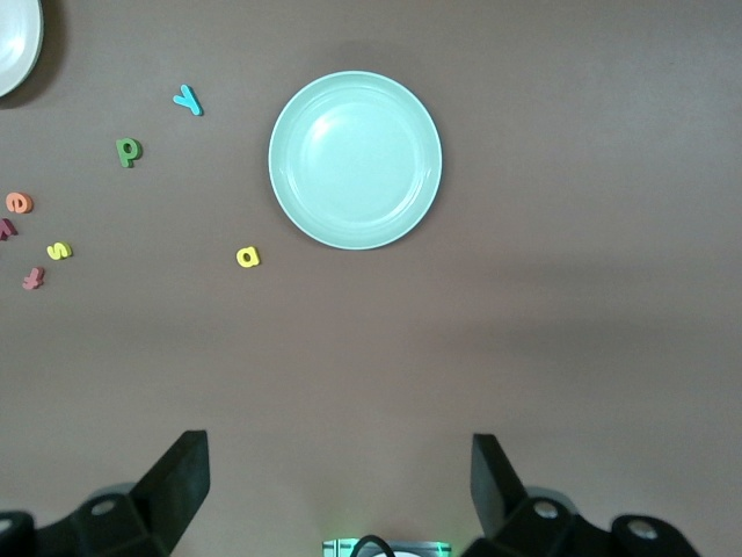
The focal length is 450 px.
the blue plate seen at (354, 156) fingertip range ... 16.6 inches
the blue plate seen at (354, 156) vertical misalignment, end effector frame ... up 6.4 inches
